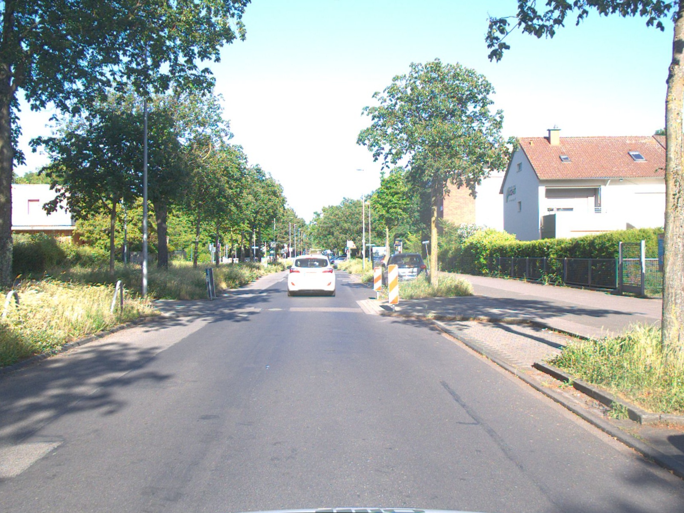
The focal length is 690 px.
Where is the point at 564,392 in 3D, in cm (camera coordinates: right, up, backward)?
(256, -149, -799)

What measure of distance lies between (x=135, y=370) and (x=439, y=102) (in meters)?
18.9

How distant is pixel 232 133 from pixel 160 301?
14.0m

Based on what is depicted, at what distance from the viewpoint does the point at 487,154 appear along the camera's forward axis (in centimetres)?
2262

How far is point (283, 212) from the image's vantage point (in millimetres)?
77596

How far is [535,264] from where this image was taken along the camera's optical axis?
32.1 m

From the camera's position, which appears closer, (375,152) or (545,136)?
(375,152)

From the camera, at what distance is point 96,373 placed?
9.07 metres

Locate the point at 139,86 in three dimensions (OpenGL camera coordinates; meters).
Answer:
(-5.10, 4.07, -17.30)

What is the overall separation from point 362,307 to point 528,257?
14808mm

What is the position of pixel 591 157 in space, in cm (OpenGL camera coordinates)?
(1659, 624, -4603)

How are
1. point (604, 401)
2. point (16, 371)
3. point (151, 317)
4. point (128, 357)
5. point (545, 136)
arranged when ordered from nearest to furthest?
1. point (604, 401)
2. point (16, 371)
3. point (128, 357)
4. point (151, 317)
5. point (545, 136)

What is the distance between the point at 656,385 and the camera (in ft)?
24.6

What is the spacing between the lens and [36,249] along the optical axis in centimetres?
3932

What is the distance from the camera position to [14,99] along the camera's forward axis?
51.8ft

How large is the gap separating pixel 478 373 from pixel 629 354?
1964mm

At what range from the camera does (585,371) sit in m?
8.56

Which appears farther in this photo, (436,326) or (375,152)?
(375,152)

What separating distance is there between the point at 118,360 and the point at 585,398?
6.56 metres

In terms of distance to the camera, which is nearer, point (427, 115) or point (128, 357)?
point (128, 357)

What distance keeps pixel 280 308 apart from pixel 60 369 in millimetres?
10246

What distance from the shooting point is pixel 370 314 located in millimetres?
17816

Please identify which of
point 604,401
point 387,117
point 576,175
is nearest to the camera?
point 604,401
